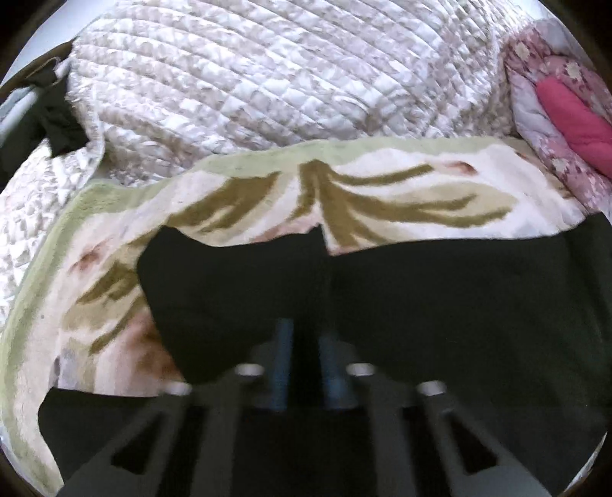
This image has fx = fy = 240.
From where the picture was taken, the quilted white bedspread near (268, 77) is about 27cm away.
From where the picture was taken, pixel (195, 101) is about 27cm away.
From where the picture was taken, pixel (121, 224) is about 23cm away.
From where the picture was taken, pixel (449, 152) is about 27cm away.
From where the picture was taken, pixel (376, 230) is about 20cm away.
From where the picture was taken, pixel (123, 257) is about 18cm away.
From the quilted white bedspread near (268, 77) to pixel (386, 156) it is 21cm.
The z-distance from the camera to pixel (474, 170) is 24cm.
